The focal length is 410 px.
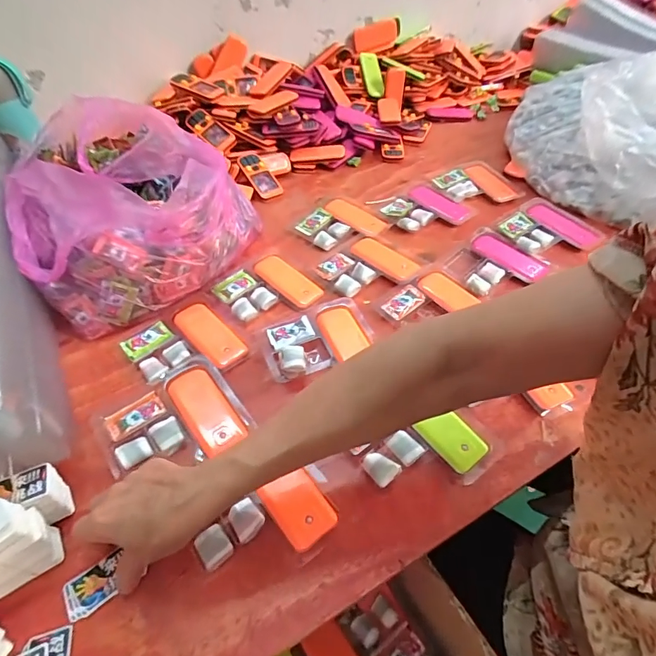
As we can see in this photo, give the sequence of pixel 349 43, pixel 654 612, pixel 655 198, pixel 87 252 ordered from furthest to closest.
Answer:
pixel 349 43
pixel 655 198
pixel 87 252
pixel 654 612

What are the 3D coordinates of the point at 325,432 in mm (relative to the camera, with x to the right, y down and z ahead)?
(-2, 73, 284)

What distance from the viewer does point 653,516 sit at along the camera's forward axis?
0.254 metres

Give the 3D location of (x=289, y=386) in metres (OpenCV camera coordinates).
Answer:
(-0.042, 0.063, 0.443)

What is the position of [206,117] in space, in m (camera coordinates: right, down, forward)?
(-0.225, -0.390, 0.750)

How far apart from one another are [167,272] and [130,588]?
32.0 cm

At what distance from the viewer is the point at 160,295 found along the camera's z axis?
0.498 metres

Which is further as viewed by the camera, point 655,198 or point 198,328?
point 655,198

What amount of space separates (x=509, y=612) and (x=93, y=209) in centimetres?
61.5

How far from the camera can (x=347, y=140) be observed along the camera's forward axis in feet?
2.671

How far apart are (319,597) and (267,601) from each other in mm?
41

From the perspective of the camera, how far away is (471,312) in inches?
11.00

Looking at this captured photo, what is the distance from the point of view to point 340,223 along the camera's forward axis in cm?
63.8

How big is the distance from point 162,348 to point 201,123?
19.29 inches

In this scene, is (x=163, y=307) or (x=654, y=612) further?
(x=163, y=307)

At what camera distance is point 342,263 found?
1.886 feet

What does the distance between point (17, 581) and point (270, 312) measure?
0.348 m

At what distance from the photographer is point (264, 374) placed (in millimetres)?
461

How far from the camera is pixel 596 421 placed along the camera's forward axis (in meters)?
0.270

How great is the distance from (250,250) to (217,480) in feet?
1.311

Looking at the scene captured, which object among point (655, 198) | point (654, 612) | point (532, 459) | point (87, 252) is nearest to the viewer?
point (654, 612)

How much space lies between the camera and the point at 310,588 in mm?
325

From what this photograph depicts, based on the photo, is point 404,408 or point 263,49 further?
point 263,49
